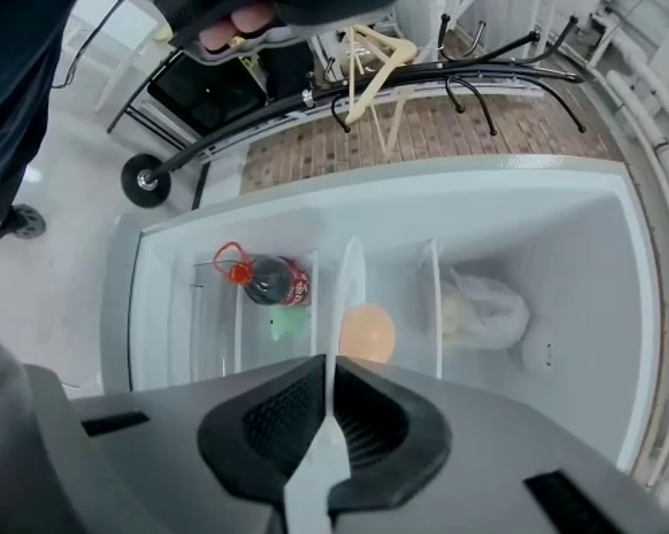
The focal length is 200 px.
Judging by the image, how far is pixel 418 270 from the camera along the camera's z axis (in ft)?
1.839

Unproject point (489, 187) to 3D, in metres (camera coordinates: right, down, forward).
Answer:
(0.149, -0.076, 0.158)

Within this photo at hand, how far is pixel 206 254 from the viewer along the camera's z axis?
0.379m

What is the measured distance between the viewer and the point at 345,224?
0.260m

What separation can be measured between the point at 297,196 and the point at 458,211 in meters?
0.187

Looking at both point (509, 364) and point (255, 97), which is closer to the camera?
point (509, 364)

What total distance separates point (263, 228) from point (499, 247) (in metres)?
0.418

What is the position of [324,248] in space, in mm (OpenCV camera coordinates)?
(-18, -33, 365)

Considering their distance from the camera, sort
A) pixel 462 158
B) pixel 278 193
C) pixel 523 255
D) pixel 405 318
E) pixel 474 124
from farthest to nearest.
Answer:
1. pixel 474 124
2. pixel 405 318
3. pixel 523 255
4. pixel 278 193
5. pixel 462 158

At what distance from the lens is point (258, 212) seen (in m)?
0.240

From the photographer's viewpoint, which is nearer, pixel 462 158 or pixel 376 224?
pixel 462 158

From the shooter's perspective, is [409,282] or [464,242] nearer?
[464,242]

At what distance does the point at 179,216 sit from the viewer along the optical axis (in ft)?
1.012

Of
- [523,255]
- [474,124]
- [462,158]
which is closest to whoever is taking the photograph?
[462,158]

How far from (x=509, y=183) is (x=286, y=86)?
952 mm

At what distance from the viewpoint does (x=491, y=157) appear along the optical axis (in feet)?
0.520

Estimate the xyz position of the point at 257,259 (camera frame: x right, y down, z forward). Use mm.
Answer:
(-148, -14, 377)

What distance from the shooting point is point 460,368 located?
18.07 inches

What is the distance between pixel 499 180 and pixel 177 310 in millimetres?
592

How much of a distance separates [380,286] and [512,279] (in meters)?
0.342

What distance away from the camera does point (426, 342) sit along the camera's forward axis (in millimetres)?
525

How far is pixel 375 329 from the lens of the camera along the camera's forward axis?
13.8 centimetres

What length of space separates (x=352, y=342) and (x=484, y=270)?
18.38 inches
